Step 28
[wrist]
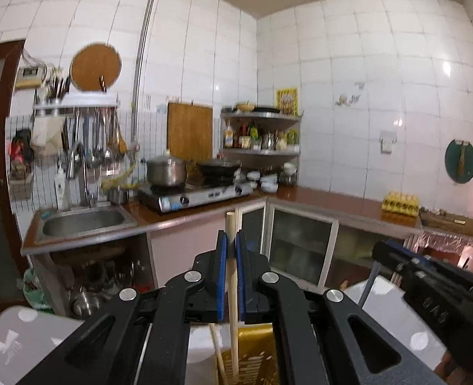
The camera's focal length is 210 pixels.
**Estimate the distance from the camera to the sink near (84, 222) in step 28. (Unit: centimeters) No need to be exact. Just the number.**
81

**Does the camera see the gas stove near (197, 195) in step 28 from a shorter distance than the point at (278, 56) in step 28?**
yes

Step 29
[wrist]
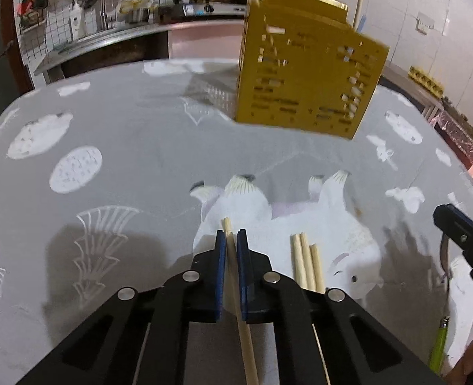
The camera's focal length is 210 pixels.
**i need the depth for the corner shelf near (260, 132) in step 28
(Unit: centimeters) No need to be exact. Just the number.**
192

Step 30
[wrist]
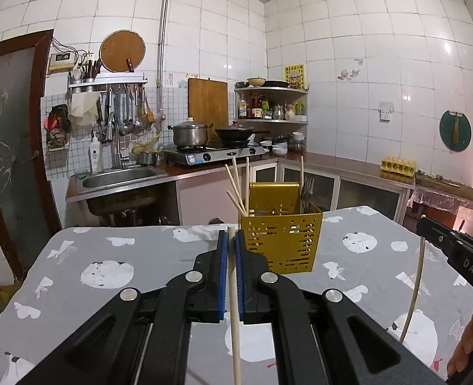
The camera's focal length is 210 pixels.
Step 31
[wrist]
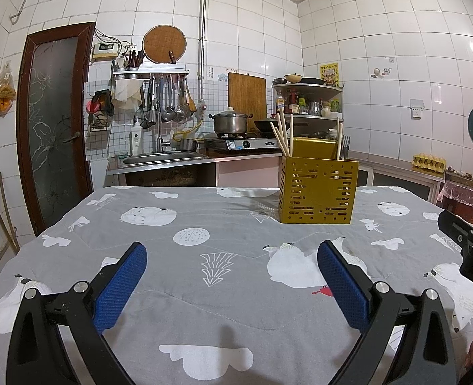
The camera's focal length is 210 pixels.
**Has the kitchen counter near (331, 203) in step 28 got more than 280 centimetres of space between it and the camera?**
no

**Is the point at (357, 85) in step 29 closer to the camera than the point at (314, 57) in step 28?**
yes

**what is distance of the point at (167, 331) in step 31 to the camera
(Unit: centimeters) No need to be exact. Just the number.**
16

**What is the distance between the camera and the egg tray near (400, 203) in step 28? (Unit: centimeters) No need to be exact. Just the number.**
108

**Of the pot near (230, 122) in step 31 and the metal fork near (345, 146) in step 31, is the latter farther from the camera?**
no

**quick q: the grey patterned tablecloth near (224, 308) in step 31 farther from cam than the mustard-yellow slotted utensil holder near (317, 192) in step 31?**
no

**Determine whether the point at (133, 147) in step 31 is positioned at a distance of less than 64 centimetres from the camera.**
no

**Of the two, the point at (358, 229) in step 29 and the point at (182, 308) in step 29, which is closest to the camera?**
point at (182, 308) in step 29

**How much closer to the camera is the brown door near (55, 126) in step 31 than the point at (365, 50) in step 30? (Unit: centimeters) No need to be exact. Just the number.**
27

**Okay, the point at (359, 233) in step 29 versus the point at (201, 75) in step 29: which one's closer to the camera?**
point at (359, 233) in step 29

